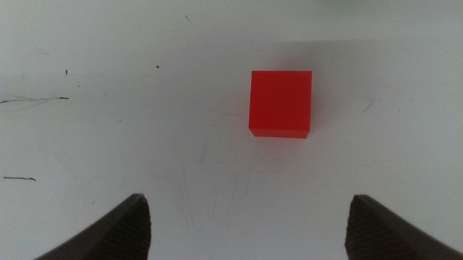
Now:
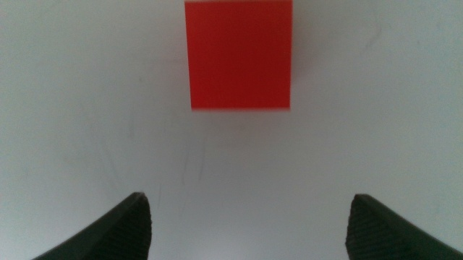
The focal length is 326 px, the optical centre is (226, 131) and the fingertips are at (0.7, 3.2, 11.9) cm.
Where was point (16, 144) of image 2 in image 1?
[123, 164]
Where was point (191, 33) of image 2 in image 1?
[253, 87]
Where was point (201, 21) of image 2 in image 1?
[259, 81]
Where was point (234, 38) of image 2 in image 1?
[277, 90]
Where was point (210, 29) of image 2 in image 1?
[264, 85]
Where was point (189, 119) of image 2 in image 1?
[242, 152]
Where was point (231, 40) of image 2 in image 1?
[275, 91]
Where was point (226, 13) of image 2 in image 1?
[274, 77]
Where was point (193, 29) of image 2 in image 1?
[254, 85]
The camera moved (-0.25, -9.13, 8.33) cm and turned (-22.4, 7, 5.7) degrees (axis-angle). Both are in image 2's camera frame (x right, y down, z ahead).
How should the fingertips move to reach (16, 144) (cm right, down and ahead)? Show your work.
Match in image 1: (123, 164)
Lens distortion: small
Without the rotation = (123, 164) rotated by (22.4, -7, -5.7) degrees = (70, 46)
Parallax in y = 46 − 144 = -98 px
Pixels from centre = 46 − 131 = -85 px
Depth = (focal length × move down − pixels from centre × move ahead) ÷ parallax = (326 × (-9.13) − (-85) × 8.33) ÷ (-98) = (-2976.38 − (-708.05)) ÷ (-98) = -2268.33 ÷ (-98) = 23.1 cm
Right of the camera = (x − centre x) × depth ÷ focal length = (16 − 226) × 23.1 ÷ 326 = -14.9 cm
Down from the camera = (y − centre y) × depth ÷ focal length = (144 − 131) × 23.1 ÷ 326 = 0.9 cm
Offset = (right, down, depth) − fingertips = (-14.9, 0.9, 23.1) − (0.7, 3.2, 11.9) = (-15.6, -2.3, 11.2) cm
Would the fingertips close on that exact spot? no
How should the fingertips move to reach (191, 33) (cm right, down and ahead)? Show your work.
Match in image 1: (253, 87)
Lens distortion: small
Without the rotation = (253, 87) rotated by (22.4, -7, -5.7) degrees = (201, -58)
Parallax in y = -58 − 33 = -91 px
Pixels from centre = -58 − 131 = -189 px
Depth = (focal length × move down − pixels from centre × move ahead) ÷ parallax = (326 × (-9.13) − (-189) × 8.33) ÷ (-91) = (-2976.38 − (-1574.37)) ÷ (-91) = -1402.01 ÷ (-91) = 15.4 cm
Right of the camera = (x − centre x) × depth ÷ focal length = (191 − 226) × 15.4 ÷ 326 = -1.7 cm
Down from the camera = (y − centre y) × depth ÷ focal length = (33 − 131) × 15.4 ÷ 326 = -4.6 cm
Offset = (right, down, depth) − fingertips = (-1.7, -4.6, 15.4) − (0.7, 3.2, 11.9) = (-2.4, -7.8, 3.5) cm
Would the fingertips close on that exact spot? no
